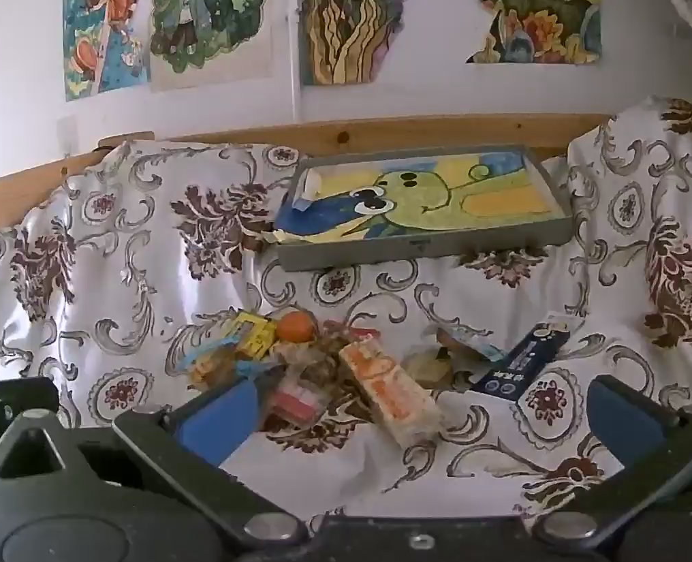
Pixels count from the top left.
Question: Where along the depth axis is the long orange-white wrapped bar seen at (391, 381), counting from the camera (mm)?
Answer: Roughly 379 mm.

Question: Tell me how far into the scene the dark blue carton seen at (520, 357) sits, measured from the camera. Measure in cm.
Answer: Estimated at 42.5 cm.

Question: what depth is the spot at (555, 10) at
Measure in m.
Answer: It's roughly 0.703 m from the lens.

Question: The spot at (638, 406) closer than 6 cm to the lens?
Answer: no

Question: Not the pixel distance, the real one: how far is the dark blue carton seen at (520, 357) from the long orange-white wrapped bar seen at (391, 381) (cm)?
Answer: Somewhere around 12.7 cm.

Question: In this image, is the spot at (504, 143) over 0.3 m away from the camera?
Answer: yes

